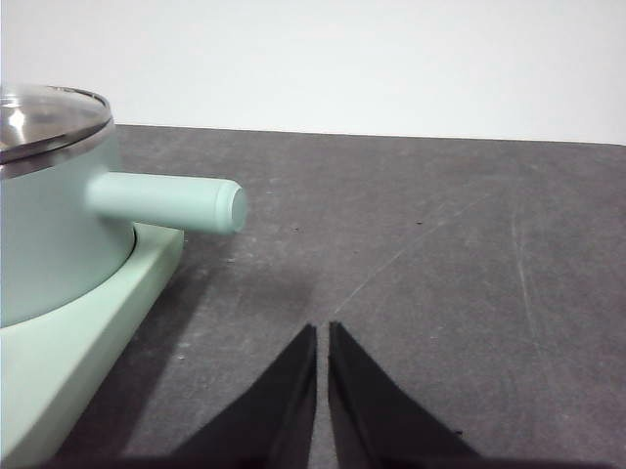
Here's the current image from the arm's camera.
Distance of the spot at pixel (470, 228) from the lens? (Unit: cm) approx. 45.6 centimeters
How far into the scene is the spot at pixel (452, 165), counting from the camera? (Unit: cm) approx. 61.0 centimeters
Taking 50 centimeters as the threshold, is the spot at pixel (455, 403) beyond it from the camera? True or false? false
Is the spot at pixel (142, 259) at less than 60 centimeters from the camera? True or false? true
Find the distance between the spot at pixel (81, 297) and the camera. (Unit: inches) approx. 10.1 inches
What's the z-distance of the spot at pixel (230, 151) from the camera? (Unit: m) approx. 0.639 meters
